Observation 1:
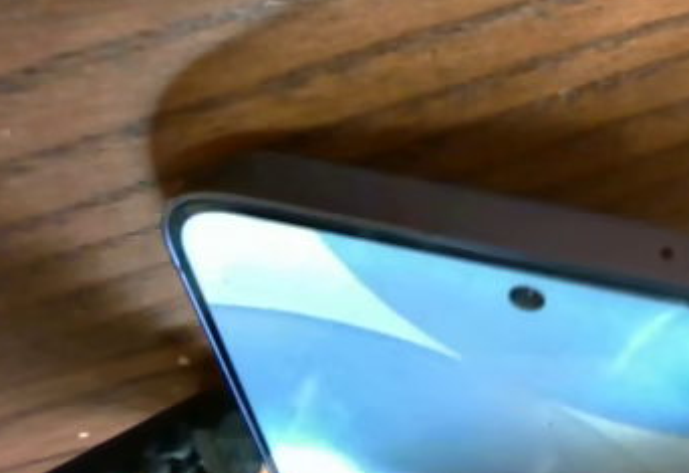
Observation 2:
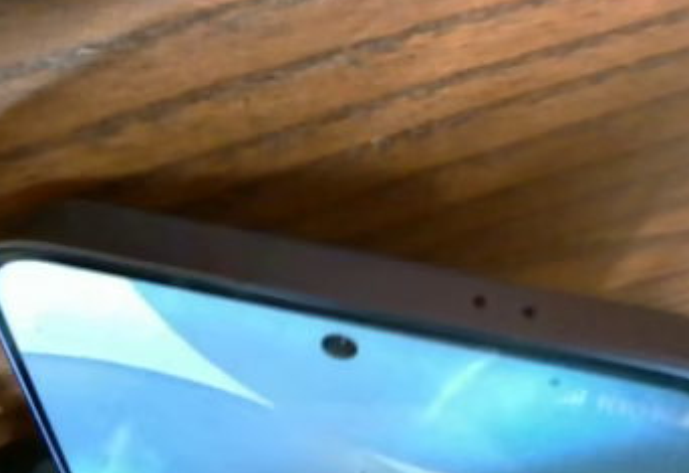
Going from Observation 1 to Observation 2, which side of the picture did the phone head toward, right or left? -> left
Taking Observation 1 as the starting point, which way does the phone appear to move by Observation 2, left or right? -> left
